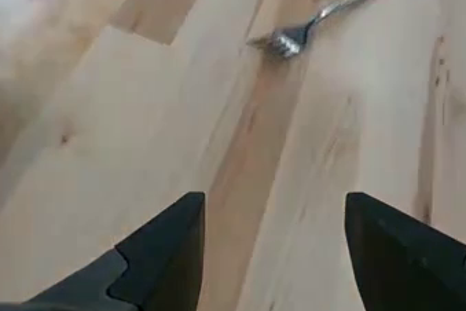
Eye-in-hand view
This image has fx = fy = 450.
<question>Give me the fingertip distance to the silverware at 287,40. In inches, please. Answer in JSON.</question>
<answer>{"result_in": 8.4}</answer>
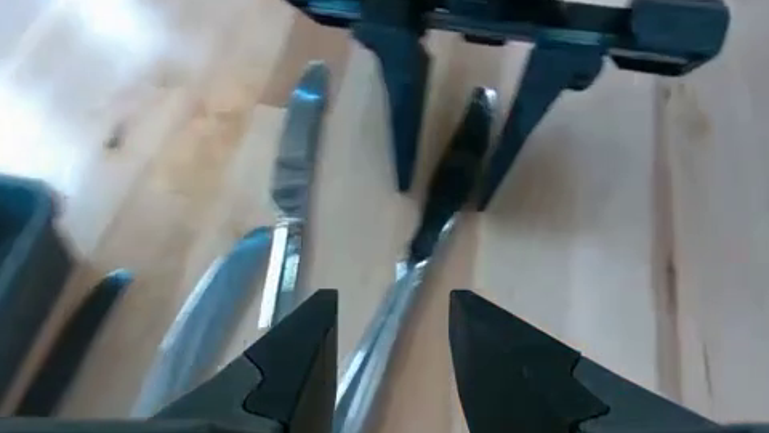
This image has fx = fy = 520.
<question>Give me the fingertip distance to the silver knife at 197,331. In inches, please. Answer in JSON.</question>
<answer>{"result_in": 5.6}</answer>
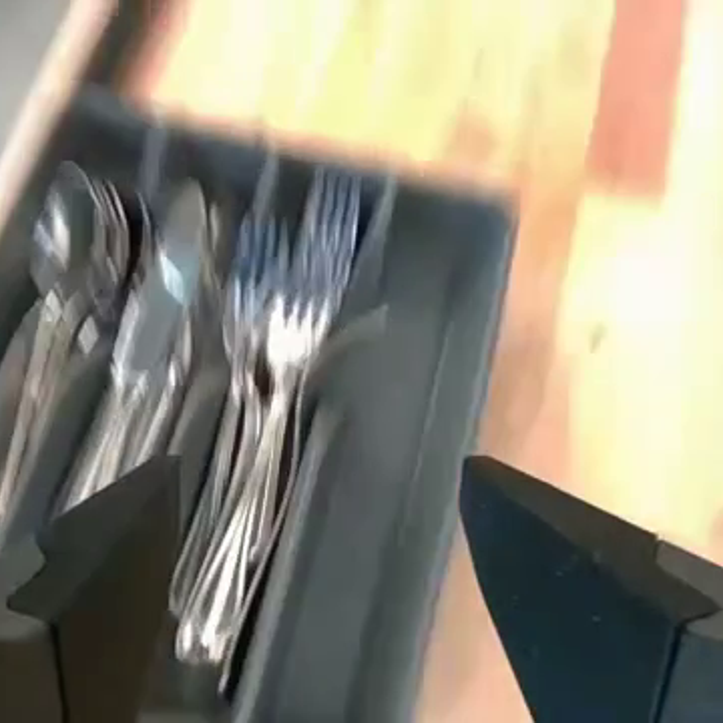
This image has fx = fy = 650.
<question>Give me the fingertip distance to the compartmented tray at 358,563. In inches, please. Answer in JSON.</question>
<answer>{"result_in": 8.0}</answer>
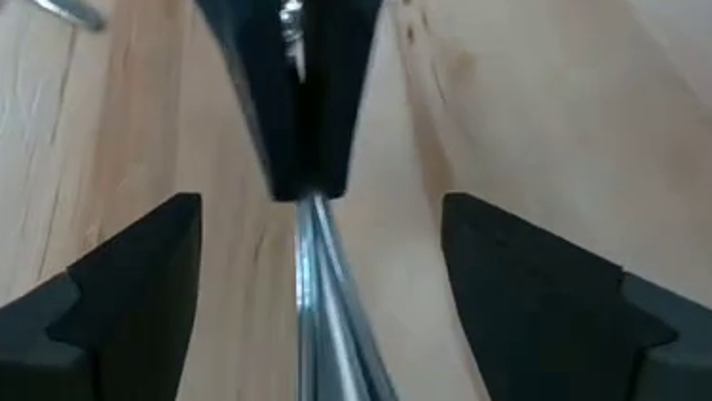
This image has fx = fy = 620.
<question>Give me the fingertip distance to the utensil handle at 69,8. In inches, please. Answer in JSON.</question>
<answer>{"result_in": 7.6}</answer>
